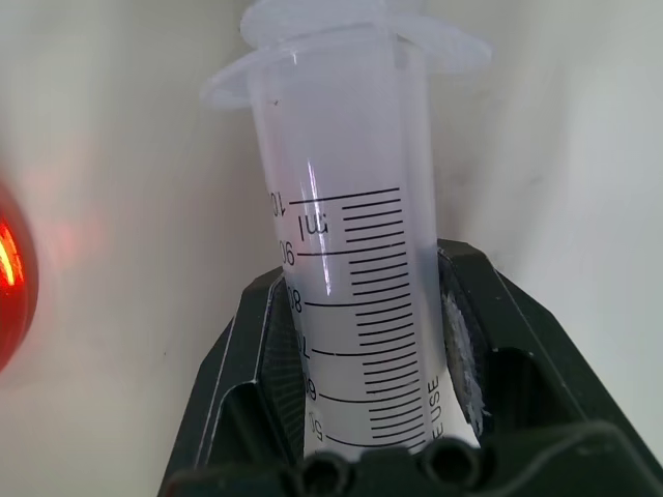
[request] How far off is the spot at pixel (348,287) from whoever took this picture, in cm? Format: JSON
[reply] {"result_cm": 7.7}
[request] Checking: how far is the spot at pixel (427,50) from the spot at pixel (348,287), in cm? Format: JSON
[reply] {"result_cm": 4.8}
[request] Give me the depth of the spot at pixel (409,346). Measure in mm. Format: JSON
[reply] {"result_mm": 81}
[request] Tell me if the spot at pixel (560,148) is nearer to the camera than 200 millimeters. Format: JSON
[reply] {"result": true}
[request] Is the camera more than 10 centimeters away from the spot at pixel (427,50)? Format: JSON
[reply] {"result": false}
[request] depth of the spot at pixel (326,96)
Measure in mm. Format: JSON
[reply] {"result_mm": 74}
